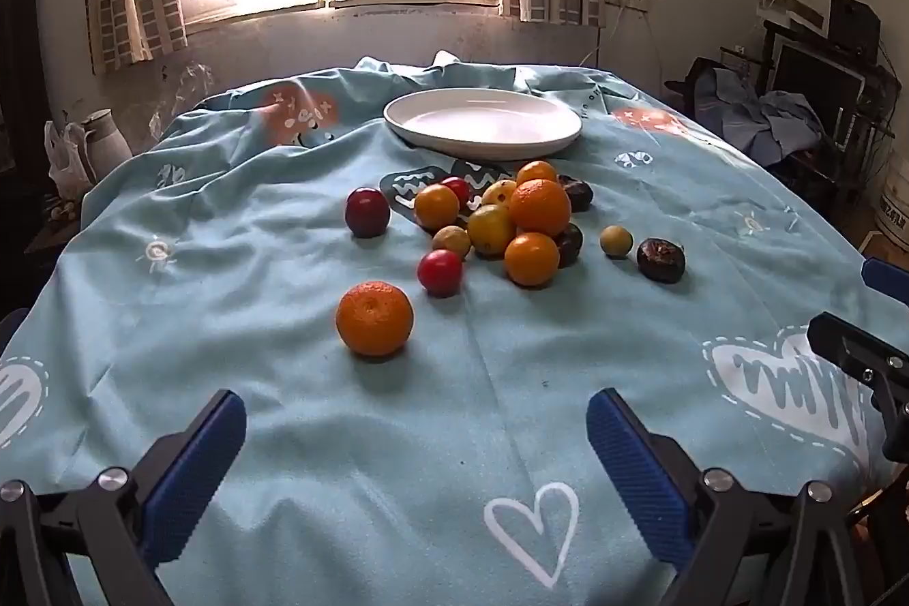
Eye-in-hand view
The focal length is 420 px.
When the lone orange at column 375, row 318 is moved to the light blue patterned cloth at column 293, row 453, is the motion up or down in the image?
down
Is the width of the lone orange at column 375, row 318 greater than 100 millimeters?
no
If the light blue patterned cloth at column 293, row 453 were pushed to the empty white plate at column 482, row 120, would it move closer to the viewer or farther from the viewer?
farther
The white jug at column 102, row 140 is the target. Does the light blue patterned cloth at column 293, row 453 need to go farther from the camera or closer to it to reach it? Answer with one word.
farther
